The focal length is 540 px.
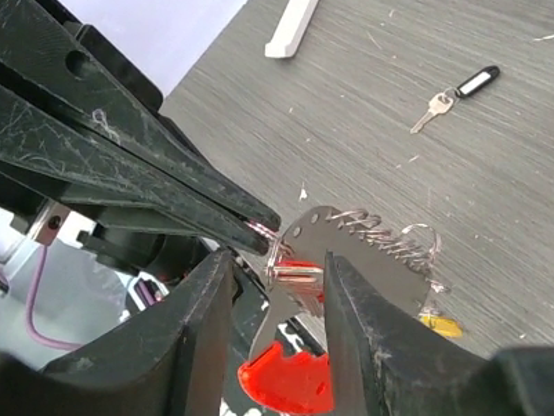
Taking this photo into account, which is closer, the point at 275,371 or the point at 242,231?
the point at 242,231

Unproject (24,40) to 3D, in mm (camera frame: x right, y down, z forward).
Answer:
(-72, -47, 153)

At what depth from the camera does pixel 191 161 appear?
0.172 meters

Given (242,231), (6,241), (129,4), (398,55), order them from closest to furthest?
(242,231), (398,55), (129,4), (6,241)

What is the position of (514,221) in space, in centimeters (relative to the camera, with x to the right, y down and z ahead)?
(20.8, 1.2, 47.2)

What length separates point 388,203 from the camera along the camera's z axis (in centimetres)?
54.4

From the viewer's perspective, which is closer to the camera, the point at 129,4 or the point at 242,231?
the point at 242,231

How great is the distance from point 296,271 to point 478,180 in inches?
14.39

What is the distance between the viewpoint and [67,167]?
162 millimetres

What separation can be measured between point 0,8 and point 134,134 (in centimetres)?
4.9

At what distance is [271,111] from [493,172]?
0.959 ft

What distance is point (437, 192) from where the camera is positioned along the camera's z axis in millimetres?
521

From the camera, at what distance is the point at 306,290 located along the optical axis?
0.195 meters

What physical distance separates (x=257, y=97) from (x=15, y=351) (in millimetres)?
488

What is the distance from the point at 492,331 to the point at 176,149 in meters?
0.366

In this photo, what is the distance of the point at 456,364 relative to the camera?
0.075 meters

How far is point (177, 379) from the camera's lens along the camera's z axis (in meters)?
0.074

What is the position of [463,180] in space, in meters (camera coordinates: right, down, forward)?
(0.177, -0.026, 0.512)

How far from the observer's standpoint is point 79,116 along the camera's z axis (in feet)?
0.537

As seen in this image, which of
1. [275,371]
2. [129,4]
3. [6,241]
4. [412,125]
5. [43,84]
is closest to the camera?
[43,84]

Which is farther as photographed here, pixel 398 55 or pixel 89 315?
pixel 89 315

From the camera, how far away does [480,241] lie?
0.481m

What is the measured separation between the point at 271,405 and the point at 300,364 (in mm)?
20
